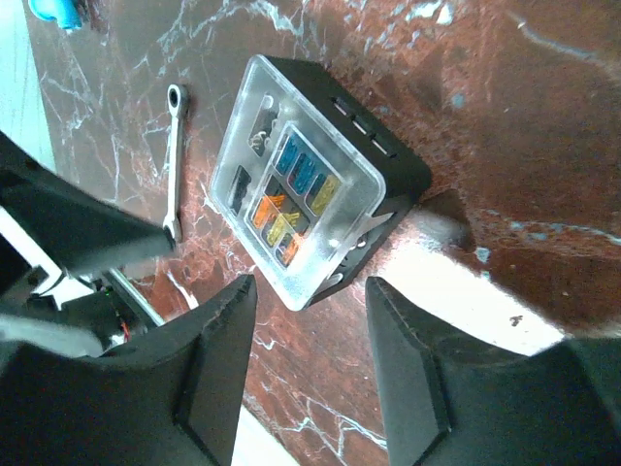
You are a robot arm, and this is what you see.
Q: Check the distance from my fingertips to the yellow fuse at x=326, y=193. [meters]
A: 0.036
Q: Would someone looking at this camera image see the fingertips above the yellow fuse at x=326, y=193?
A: no
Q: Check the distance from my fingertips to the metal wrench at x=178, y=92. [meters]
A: 0.190
